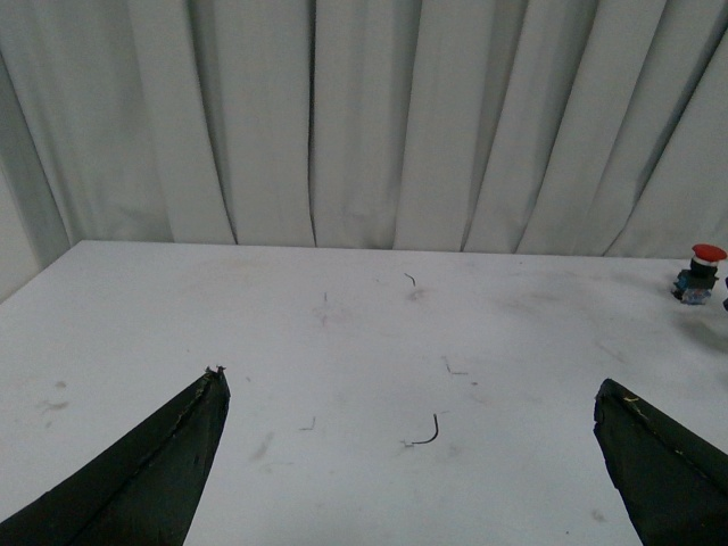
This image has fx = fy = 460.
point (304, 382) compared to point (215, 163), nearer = point (304, 382)
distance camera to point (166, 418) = 81 mm
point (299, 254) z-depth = 692 mm
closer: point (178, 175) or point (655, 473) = point (655, 473)
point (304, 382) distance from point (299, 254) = 274 mm
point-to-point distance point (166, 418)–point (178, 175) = 609 mm
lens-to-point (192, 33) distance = 531 mm
